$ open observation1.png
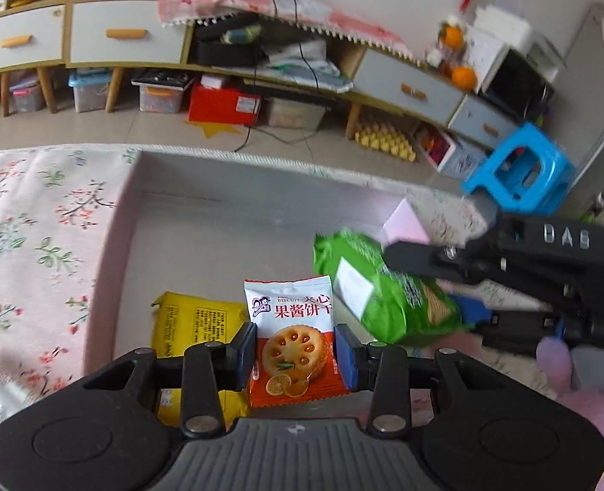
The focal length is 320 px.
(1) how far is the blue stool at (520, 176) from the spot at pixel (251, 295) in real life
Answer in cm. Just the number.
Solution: 165.7
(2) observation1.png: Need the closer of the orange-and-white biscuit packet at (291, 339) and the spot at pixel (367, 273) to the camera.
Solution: orange-and-white biscuit packet at (291, 339)
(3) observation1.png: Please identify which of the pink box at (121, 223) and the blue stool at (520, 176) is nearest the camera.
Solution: pink box
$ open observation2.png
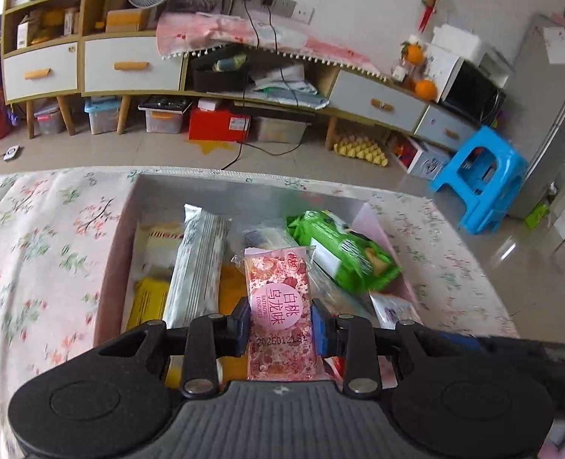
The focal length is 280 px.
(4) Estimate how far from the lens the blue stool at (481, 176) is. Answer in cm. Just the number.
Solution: 127.7
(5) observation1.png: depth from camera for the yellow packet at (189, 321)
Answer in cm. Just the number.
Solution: 16.5
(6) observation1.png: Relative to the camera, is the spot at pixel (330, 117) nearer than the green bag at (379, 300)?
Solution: no
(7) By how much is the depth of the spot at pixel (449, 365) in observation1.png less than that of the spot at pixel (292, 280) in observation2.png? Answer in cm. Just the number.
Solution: 6.4
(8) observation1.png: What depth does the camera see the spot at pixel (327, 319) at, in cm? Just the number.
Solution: 14.3
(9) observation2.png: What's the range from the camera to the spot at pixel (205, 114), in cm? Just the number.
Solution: 91.5
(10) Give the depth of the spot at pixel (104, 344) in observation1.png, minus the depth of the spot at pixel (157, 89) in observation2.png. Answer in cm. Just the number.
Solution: -66.3
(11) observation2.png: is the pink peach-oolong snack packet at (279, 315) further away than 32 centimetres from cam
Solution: no
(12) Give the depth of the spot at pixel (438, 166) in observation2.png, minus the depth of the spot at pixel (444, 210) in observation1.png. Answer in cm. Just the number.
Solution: 85.4
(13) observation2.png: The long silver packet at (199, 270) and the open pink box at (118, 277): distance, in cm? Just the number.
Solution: 6.6
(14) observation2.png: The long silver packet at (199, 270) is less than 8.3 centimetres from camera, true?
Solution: no
